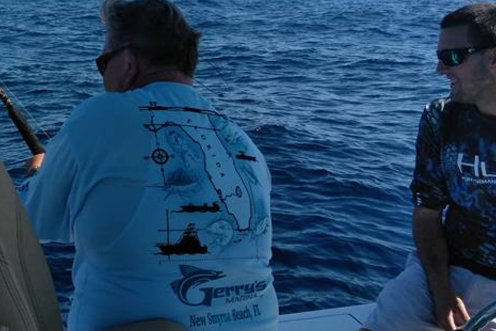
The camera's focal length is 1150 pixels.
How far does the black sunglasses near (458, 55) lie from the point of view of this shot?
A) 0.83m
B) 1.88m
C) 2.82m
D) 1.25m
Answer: C
